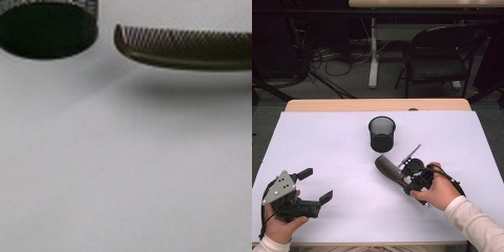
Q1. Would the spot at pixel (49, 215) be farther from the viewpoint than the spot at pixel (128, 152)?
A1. no

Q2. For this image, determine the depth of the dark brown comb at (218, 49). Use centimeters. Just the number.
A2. 29.7

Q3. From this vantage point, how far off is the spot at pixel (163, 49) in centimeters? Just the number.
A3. 29.1

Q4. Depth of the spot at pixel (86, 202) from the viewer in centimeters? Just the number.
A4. 24.9

